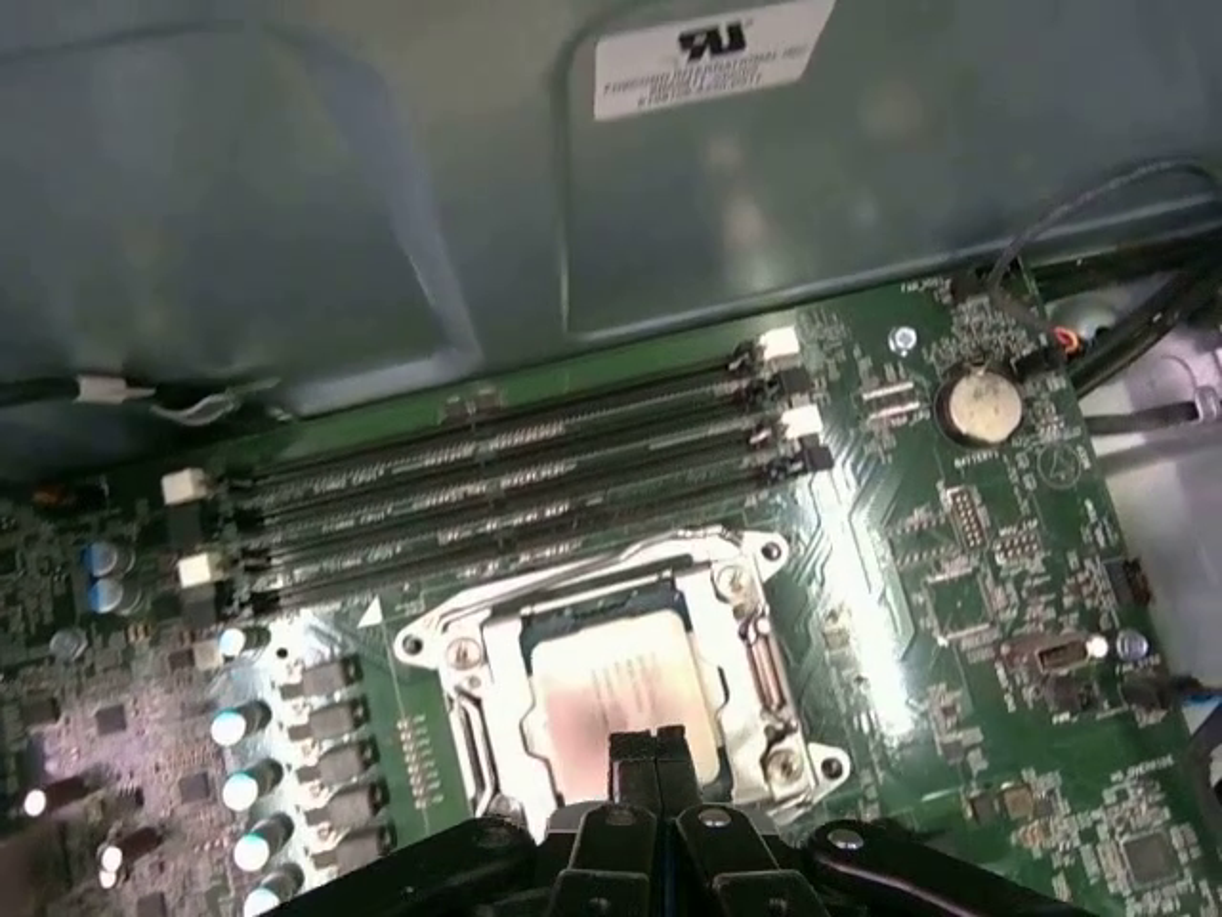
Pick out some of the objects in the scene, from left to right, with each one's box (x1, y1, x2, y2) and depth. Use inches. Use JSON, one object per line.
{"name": "green motherboard", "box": [0, 279, 1222, 917], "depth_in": 7.8}
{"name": "cylindrical capacitor", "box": [23, 776, 90, 818], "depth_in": 6.7}
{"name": "cylindrical capacitor", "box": [82, 541, 134, 579], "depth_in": 7.1}
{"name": "cylindrical capacitor", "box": [86, 577, 141, 615], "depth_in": 7.1}
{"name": "cylindrical capacitor", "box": [97, 825, 160, 873], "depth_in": 6.6}
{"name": "cylindrical capacitor", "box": [210, 701, 269, 747], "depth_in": 6.9}
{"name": "cylindrical capacitor", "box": [218, 625, 269, 659], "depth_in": 7.1}
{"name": "cylindrical capacitor", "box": [221, 758, 283, 812], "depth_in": 6.9}
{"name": "cylindrical capacitor", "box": [233, 814, 294, 873], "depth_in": 6.8}
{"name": "black RAM slot", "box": [246, 401, 750, 527], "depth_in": 7.7}
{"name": "black RAM slot", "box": [252, 357, 754, 485], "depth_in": 7.9}
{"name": "black RAM slot", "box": [252, 466, 806, 613], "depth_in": 7.7}
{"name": "black RAM slot", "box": [262, 430, 752, 567], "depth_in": 7.7}
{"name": "silver CPU processor", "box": [393, 529, 850, 837], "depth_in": 7.2}
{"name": "black cable", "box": [985, 159, 1222, 336], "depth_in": 7.9}
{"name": "black cable", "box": [1069, 252, 1222, 397], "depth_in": 8.6}
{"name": "black cable", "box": [1085, 401, 1201, 436], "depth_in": 8.9}
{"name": "cylindrical capacitor", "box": [1113, 629, 1151, 663], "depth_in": 7.8}

